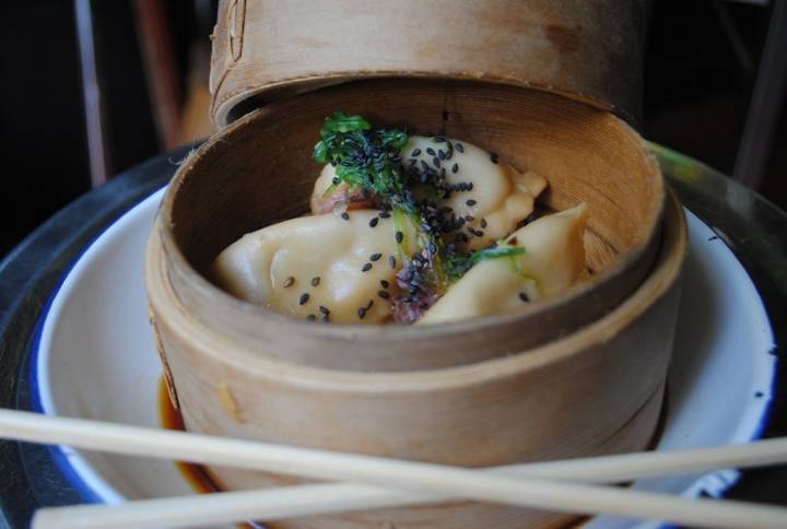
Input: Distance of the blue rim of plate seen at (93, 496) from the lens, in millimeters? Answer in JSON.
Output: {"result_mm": 316}
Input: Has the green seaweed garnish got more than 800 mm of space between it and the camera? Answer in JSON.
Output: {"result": false}
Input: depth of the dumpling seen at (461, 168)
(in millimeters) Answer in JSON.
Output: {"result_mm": 391}
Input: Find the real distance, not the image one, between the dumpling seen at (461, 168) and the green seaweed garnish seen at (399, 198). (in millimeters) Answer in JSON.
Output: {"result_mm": 31}
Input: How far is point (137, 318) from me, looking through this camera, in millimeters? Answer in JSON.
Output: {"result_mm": 388}
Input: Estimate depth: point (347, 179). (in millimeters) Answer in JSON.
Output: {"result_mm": 374}
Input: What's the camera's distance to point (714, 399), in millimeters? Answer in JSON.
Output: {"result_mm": 344}
